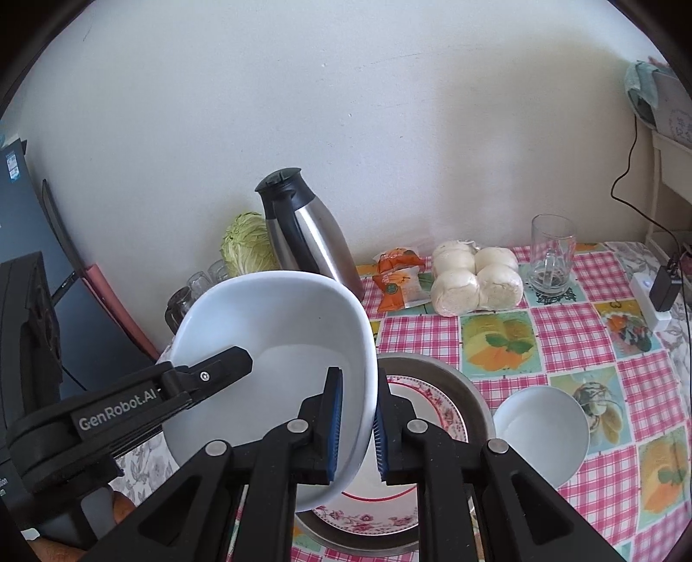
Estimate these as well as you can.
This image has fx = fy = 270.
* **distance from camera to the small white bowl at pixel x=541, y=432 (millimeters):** 204
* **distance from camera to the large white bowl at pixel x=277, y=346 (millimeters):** 165
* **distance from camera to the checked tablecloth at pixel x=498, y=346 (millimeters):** 328
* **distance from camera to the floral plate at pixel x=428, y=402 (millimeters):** 264
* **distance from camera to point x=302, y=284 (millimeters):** 133
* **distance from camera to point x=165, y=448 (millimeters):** 360
